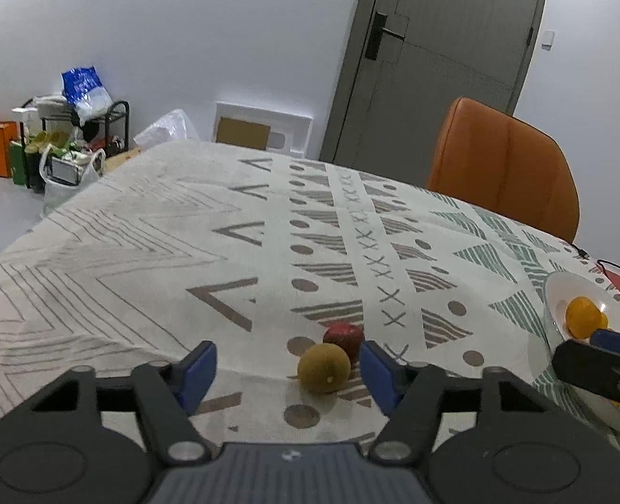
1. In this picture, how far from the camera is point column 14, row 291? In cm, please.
~16.8 centimetres
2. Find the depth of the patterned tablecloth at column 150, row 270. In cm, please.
~21.9 centimetres
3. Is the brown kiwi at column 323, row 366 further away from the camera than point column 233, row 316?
Nope
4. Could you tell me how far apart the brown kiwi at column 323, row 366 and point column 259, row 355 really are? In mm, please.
~40 millimetres
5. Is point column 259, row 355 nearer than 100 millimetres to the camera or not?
Nope
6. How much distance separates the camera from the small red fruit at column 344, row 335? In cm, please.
~19.5 centimetres
